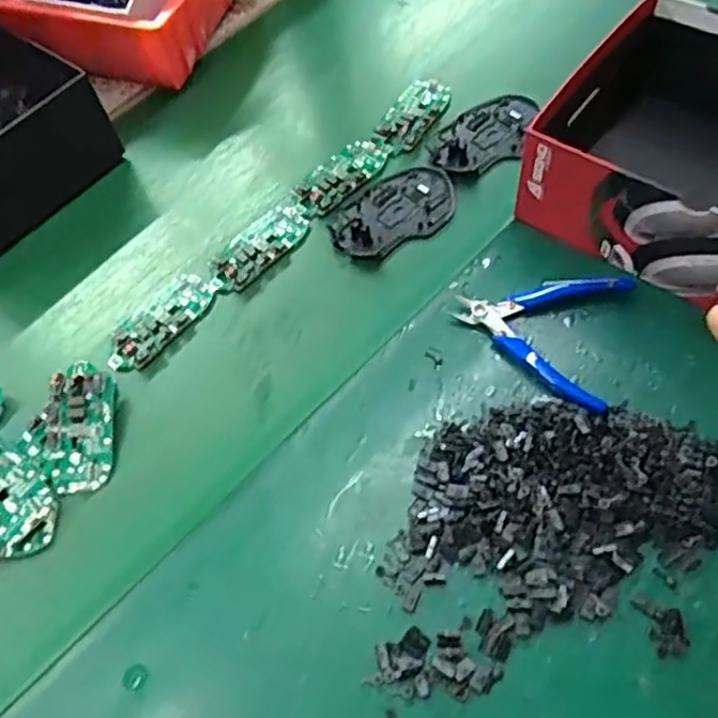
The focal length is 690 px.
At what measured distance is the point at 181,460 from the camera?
0.479 meters

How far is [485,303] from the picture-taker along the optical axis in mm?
511

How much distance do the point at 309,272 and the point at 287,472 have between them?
177 mm

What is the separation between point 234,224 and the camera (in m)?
0.596

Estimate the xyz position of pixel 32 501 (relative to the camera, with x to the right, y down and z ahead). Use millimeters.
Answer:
(-228, 99, 467)

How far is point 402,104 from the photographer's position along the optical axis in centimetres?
66.0

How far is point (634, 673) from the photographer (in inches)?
15.34

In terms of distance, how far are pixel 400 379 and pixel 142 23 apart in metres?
0.417

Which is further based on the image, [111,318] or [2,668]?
[111,318]

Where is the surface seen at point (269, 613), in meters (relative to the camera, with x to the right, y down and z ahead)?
(-0.056, 0.157, 0.419)

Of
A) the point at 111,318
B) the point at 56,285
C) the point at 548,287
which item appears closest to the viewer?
the point at 548,287

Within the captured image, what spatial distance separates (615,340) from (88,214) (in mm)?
555

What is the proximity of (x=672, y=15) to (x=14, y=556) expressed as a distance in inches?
25.16

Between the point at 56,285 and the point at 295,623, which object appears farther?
the point at 56,285

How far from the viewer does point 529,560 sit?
1.376 ft

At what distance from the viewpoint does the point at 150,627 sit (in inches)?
16.49

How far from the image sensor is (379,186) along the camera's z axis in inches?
23.96

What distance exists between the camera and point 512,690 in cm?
38.6

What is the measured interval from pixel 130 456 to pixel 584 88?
18.17 inches

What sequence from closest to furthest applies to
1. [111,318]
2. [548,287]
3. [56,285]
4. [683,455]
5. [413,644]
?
[413,644], [683,455], [548,287], [111,318], [56,285]

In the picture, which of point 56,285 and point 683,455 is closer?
point 683,455

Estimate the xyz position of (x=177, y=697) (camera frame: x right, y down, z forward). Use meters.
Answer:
(-0.108, 0.199, 0.397)

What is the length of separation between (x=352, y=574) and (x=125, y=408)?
214 millimetres
